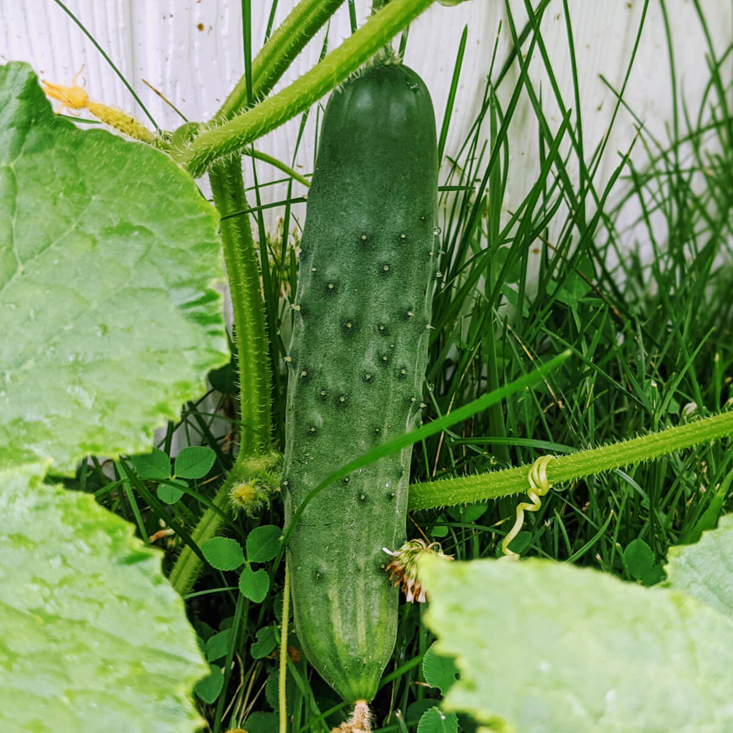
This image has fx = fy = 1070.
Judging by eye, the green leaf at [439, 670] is 34.3 cm from the camera.
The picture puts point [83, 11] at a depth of 40.2 cm.
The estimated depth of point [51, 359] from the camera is 30.4 cm.
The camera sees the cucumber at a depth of 35.5 cm.
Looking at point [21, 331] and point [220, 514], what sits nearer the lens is point [21, 331].
